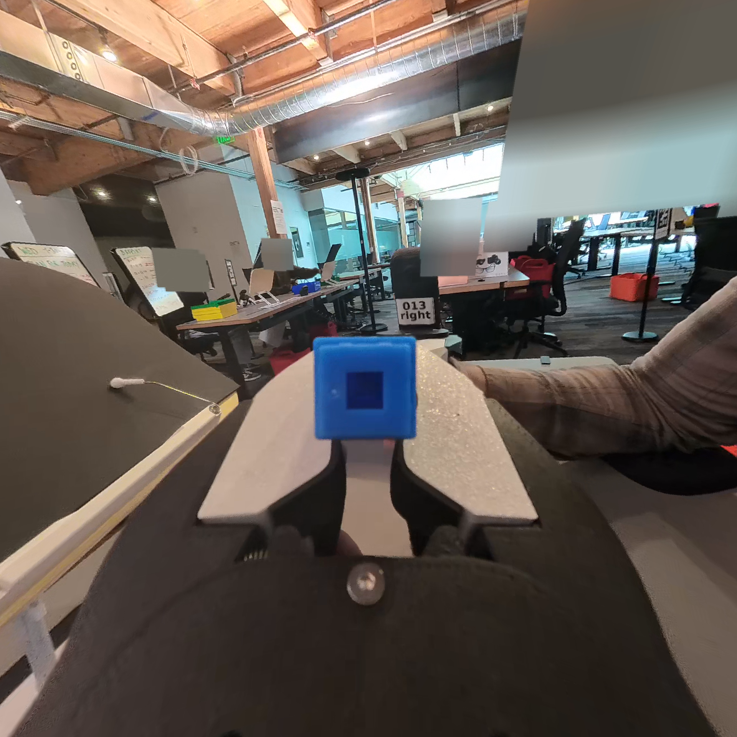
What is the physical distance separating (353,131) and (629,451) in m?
4.75

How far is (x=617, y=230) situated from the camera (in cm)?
435.2

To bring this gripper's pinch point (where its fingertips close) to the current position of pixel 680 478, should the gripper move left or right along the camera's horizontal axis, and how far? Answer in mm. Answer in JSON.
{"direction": "right", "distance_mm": 354}

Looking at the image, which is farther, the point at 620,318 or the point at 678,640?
the point at 620,318

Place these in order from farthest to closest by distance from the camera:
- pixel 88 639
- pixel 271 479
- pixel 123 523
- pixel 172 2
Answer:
1. pixel 172 2
2. pixel 123 523
3. pixel 271 479
4. pixel 88 639

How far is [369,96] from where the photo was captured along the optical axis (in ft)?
12.15

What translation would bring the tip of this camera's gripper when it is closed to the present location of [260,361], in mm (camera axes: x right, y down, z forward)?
(-1309, -71, 3616)

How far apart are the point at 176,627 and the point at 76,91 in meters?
4.18

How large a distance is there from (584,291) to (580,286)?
32.3cm

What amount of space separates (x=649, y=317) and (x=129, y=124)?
7.02 m

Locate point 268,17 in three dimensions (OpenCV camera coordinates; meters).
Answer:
(-1.021, -3.595, 3.170)

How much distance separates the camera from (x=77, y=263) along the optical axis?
122.1cm

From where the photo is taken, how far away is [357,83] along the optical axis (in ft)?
10.60

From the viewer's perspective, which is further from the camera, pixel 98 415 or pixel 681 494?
pixel 681 494

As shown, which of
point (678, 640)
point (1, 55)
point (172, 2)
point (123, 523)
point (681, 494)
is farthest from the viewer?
point (172, 2)

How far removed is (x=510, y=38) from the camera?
2814 mm

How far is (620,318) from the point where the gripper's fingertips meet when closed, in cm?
413.5

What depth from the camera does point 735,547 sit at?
28.8 cm

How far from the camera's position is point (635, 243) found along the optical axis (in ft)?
15.93

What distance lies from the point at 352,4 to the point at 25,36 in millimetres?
2848

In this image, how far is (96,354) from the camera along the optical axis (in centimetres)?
31.2

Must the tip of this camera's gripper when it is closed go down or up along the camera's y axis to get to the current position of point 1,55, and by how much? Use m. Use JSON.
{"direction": "up", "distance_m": 2.096}

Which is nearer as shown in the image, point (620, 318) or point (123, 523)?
point (123, 523)

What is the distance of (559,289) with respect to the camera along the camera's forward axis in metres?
2.30

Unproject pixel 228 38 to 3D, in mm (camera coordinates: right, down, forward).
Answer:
(-1521, -3593, 3371)

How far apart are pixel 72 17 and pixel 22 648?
4.93 meters

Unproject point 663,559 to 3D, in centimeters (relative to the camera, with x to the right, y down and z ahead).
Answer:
(27.4, 17.8, 28.7)
